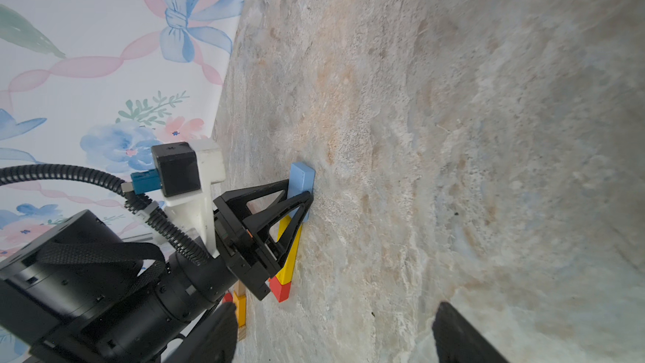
> Along the tool's pointing axis, how far past the tip is the red block @ x=280, y=290? Roughly is fine.
Approximately 173 mm.
> From the wrist camera, does the red block @ x=280, y=290 show up left or right of the gripper?
Left.
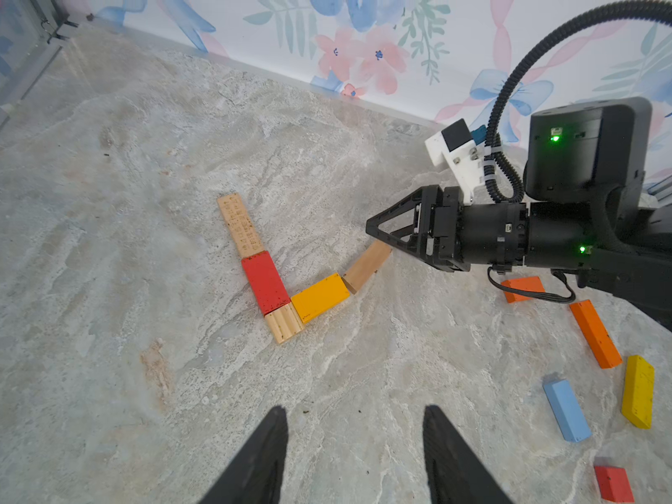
> Along the tool's pointing axis, how far past the tip is the ridged natural square @ x=285, y=323? Roughly is fine.
Approximately 161 mm.
> From the wrist camera, does the yellow block @ x=320, y=297 show up left or right of the gripper?
Left.
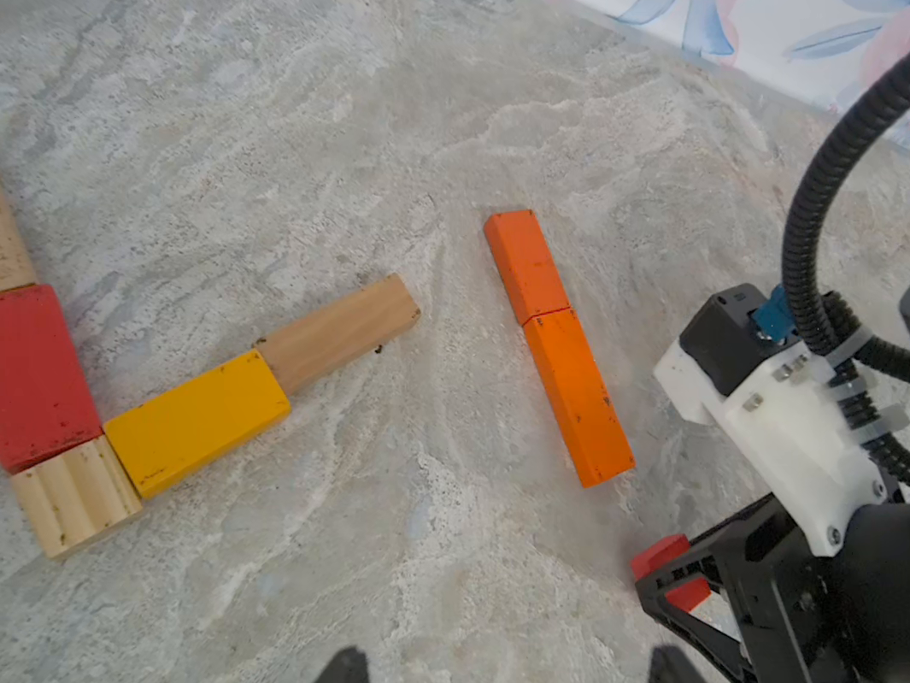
> Along the tool's pointing axis, how far past the tip is the red slab @ x=23, y=377? Roughly is fine.
Approximately 115 mm.
> From the wrist camera, does the red slab @ x=23, y=377 show up left or right of the gripper?
Left.
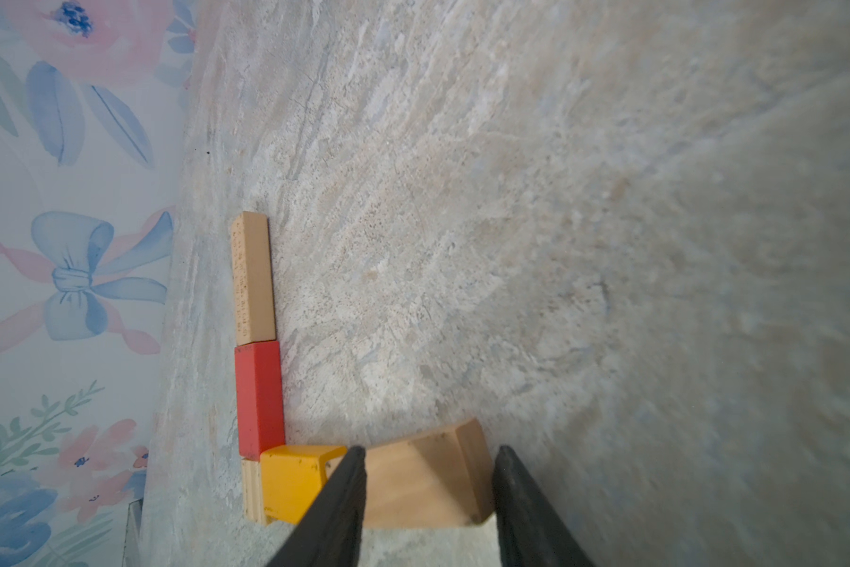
> Along the tool's pointing axis, how far past the tip is the yellow block @ x=291, y=483? Roughly is fine.
Approximately 31 mm.
> From the wrist camera, does the yellow block @ x=291, y=483 show up left or right of the gripper?
Left.
